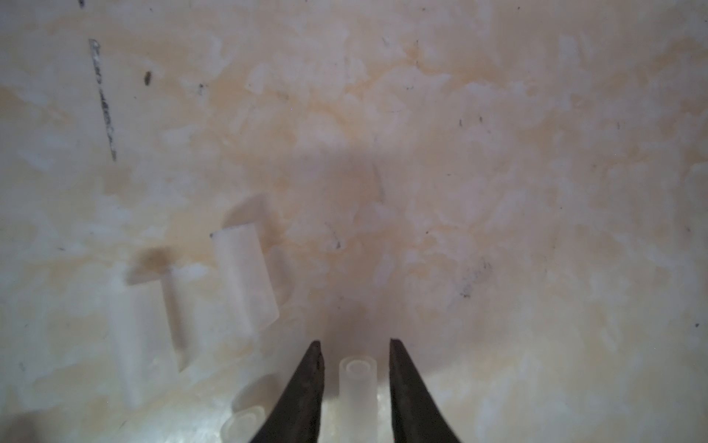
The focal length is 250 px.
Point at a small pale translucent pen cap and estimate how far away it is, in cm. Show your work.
Location: (249, 294)
Edge pixels: (230, 227), (259, 331)
Size in pixels = sqrt((259 - 230)**2 + (331 - 227)**2) = 108 px
Actual size ~ 4.1 cm
Depth = focal length * actual size / size in pixels = 250 * 4.1 / 108 = 9.5 cm
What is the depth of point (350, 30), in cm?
11.1
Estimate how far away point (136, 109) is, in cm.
9.5
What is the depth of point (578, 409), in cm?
12.7
